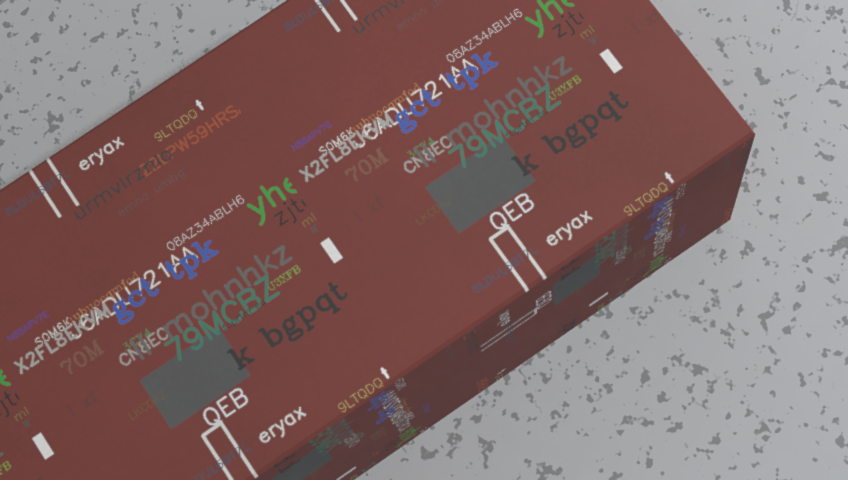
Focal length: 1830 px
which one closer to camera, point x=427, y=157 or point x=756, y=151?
Point x=427, y=157.
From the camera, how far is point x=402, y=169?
379 mm.
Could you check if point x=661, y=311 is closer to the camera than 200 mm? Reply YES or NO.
NO.
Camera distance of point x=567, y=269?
377 mm.
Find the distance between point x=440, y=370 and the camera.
385 mm.
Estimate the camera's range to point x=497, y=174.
377 mm.
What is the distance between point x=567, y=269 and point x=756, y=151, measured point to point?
88 mm.
